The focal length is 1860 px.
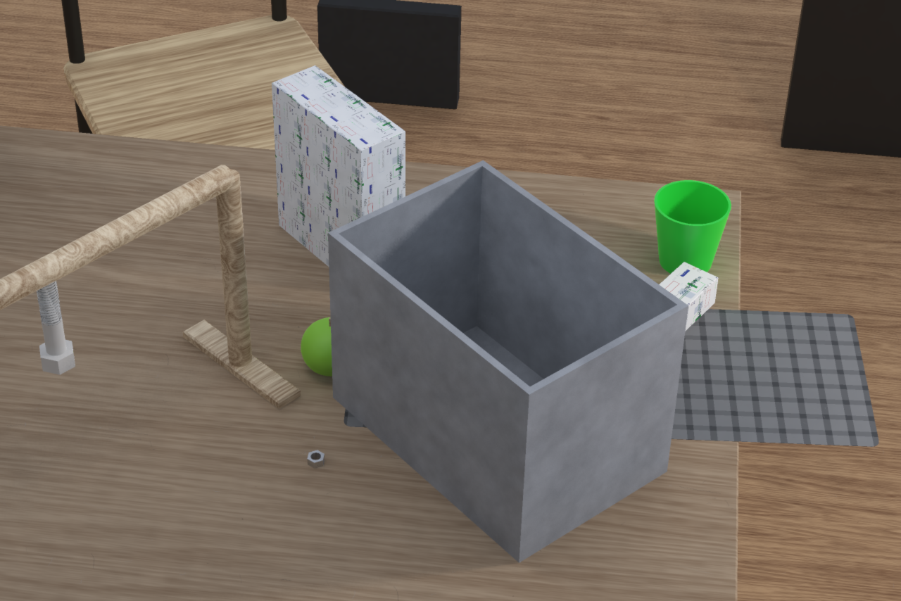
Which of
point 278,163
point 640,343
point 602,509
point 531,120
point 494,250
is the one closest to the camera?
point 640,343

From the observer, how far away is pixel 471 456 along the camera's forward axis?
70.04 inches

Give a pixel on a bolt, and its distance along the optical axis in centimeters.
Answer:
(53, 333), 176.6 centimeters

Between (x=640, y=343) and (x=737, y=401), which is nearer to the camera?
(x=640, y=343)

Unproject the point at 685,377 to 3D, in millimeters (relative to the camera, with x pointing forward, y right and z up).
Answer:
(2000, 253, -83)

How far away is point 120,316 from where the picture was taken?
2.06 metres

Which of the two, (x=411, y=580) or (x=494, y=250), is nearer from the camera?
(x=411, y=580)

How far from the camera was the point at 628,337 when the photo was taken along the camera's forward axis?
5.616ft

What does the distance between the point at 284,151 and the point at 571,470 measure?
1.859 ft

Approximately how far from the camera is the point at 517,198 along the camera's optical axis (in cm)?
189.0

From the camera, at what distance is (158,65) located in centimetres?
328.2

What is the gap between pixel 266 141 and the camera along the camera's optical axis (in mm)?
3108

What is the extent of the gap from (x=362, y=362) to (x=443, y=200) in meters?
0.19

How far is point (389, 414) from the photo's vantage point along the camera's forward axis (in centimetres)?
187.8

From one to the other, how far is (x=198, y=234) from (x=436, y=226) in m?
0.38

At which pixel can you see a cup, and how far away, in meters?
[690, 223], 2.161 meters

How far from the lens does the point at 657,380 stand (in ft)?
5.85

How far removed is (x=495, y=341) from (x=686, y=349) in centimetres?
20.9

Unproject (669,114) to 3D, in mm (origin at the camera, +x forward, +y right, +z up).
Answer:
(4016, 475, 403)
